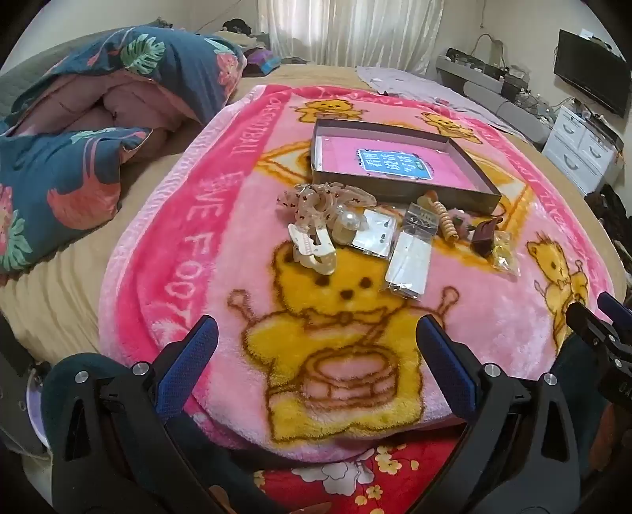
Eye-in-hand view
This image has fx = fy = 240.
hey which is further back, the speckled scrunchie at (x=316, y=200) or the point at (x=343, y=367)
the speckled scrunchie at (x=316, y=200)
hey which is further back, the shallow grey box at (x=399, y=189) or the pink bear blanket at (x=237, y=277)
the shallow grey box
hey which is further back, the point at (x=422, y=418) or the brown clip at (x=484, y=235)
the brown clip at (x=484, y=235)
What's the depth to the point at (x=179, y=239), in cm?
26.6cm
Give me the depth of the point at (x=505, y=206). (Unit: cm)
34.3cm
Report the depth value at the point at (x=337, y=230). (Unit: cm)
25.3cm
